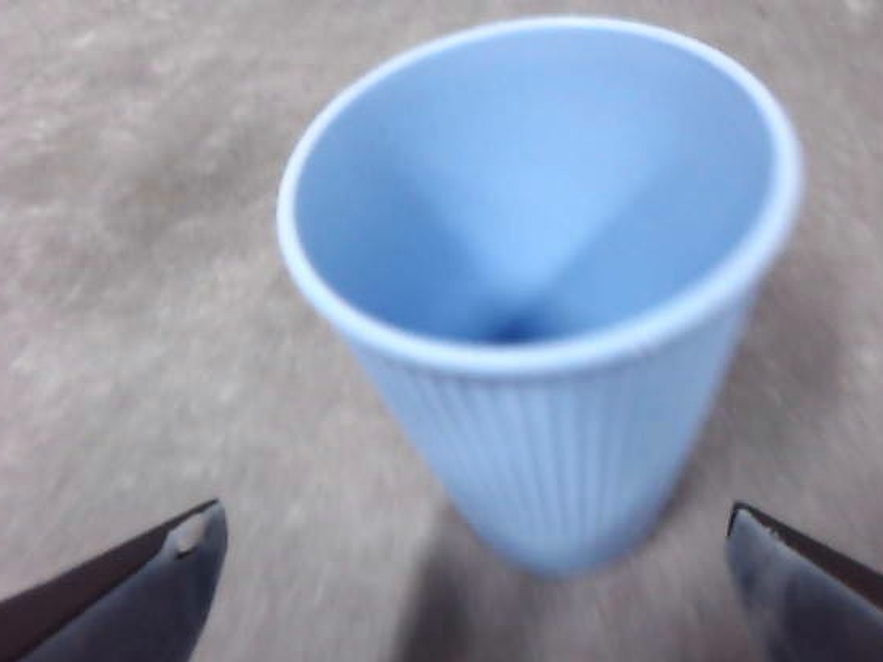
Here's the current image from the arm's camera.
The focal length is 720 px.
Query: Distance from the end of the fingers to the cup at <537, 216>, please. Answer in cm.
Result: 7.4 cm.
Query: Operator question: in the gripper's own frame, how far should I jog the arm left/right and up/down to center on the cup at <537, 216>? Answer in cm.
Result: Right: 1.4 cm, up: 4.8 cm.
